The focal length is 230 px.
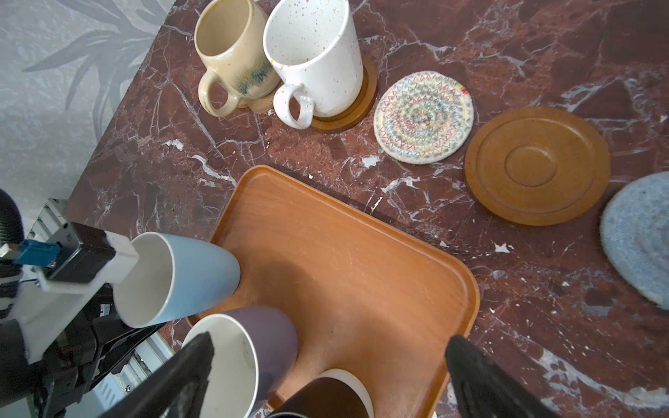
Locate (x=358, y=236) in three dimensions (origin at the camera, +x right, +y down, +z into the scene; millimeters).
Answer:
(38, 28, 268)

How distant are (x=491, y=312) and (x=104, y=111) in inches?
30.86

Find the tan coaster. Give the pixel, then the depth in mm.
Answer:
(260, 105), 352 mm

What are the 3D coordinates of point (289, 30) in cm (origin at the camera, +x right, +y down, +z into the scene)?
(-4.0, -18.6, 26.1)

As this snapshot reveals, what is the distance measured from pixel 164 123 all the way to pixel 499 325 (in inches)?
22.08

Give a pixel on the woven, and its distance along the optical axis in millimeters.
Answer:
[423, 116], 267 millimeters

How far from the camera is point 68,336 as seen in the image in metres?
0.194

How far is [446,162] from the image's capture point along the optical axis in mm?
256

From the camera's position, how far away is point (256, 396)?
0.184 metres

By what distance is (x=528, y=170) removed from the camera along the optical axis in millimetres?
224

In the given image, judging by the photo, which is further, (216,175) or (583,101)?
(216,175)

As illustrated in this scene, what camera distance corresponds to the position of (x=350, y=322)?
25.4cm

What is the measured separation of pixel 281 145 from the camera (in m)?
0.335

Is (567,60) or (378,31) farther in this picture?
(378,31)

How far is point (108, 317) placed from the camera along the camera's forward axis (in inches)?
8.78

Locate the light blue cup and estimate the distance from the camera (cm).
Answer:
[192, 275], 23.4 cm

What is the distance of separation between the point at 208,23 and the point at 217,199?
21.7 centimetres

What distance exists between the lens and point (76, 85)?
1.585 feet

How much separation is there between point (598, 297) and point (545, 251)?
0.153ft

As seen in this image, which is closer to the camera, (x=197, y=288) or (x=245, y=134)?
(x=197, y=288)
